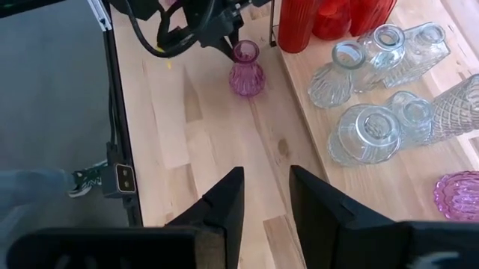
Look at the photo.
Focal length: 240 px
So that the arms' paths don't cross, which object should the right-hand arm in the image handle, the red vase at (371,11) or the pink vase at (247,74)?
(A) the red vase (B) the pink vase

A

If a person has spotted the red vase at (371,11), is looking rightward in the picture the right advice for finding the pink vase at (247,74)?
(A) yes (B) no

B

